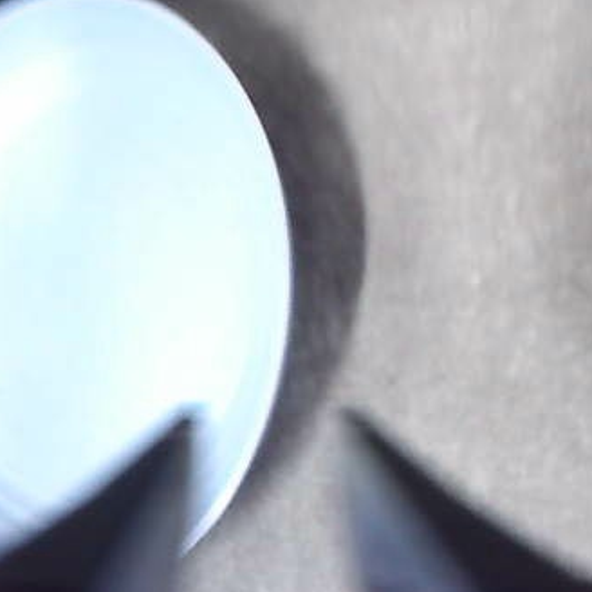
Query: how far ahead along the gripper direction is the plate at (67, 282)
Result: 16.0 cm
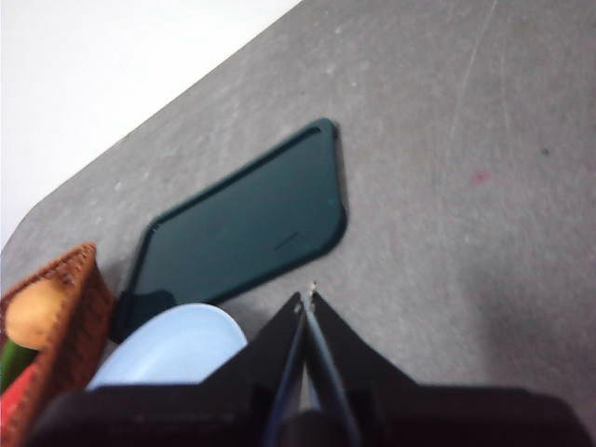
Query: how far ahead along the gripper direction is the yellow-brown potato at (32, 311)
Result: 23.9 cm
